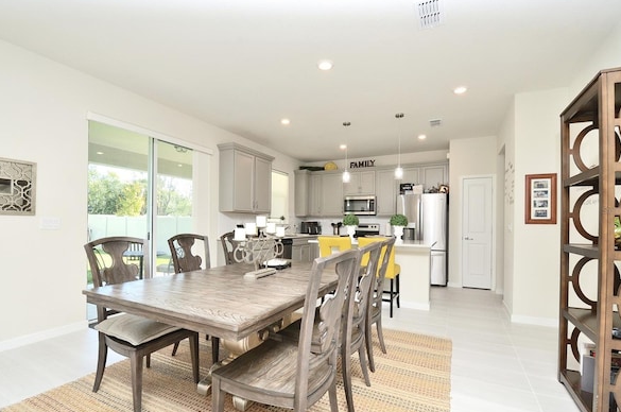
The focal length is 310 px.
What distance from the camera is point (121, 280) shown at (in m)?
2.12

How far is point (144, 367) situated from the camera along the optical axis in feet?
7.44

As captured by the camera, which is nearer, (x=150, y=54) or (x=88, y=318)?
(x=150, y=54)

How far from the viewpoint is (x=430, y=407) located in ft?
6.14

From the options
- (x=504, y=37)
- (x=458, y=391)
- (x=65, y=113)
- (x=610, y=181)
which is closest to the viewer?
(x=610, y=181)

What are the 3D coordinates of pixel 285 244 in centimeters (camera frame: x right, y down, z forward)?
(-47, 70, 550)

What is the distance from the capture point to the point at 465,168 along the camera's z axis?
5.39 m

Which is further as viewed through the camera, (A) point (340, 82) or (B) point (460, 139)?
(B) point (460, 139)

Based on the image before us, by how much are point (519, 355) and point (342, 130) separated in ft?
11.9

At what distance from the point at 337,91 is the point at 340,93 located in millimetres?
71

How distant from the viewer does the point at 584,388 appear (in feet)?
6.40

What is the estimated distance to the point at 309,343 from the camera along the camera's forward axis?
49.1 inches

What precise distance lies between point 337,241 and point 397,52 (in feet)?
6.81

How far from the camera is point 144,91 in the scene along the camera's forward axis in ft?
11.6

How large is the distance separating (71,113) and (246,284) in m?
2.70

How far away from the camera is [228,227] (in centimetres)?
510

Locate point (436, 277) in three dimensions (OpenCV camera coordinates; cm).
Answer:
(225, 129, 554)

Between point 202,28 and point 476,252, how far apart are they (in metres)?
5.24

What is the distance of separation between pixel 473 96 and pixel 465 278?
10.6 feet

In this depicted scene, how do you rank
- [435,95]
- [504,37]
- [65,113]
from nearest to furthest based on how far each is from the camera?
1. [504,37]
2. [65,113]
3. [435,95]

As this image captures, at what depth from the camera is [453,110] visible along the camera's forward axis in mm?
4081

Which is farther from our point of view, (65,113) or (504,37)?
(65,113)

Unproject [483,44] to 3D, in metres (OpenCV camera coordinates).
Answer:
(1.40, -1.31, 2.55)
